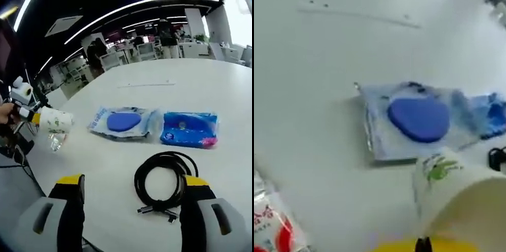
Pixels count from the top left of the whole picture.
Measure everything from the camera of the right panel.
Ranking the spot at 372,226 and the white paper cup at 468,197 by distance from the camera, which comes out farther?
The spot at 372,226.
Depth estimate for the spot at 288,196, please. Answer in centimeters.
20.1 cm.
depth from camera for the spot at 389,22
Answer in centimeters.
44.3 cm.
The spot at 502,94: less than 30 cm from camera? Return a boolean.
False
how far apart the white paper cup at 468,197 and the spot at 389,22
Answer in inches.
17.0 in.
